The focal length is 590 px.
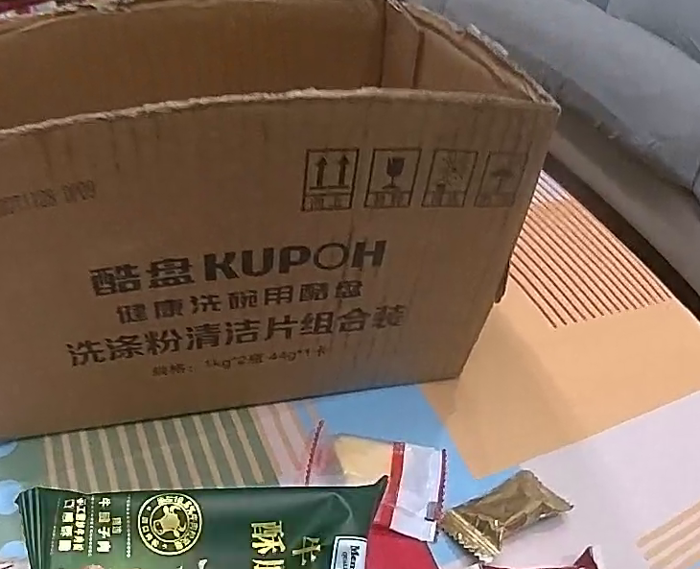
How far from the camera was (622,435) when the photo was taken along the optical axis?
11.27 inches

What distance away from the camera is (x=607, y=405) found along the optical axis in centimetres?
30.0

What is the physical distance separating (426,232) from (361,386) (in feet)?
0.30

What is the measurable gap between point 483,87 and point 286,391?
16.1cm

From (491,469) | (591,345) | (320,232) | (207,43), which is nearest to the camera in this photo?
(320,232)

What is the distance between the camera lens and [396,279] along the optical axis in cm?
22.9

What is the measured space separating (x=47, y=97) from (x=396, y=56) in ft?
0.59

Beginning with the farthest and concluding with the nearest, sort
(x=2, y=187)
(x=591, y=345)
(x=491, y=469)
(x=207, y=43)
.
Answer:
1. (x=591, y=345)
2. (x=207, y=43)
3. (x=491, y=469)
4. (x=2, y=187)

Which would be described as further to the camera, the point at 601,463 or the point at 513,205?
the point at 601,463

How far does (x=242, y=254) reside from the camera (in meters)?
0.20

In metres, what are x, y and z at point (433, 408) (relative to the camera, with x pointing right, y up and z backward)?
(0.041, -0.057, -0.278)

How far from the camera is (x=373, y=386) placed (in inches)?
10.90

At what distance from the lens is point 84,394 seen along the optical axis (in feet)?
0.72

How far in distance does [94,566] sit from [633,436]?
27.9 centimetres

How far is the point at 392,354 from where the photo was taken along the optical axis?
0.26 m

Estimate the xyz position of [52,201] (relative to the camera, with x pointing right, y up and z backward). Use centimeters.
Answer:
(-8.5, 2.8, -15.8)

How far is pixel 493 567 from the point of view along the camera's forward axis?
0.20m

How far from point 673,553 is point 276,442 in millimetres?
203

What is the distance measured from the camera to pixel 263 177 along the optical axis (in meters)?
0.18

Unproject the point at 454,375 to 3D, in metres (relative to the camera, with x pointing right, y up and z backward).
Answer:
(0.052, -0.043, -0.290)

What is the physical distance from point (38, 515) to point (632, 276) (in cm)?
40.9

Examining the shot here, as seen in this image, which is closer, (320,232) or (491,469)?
(320,232)

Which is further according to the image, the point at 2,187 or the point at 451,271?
the point at 451,271
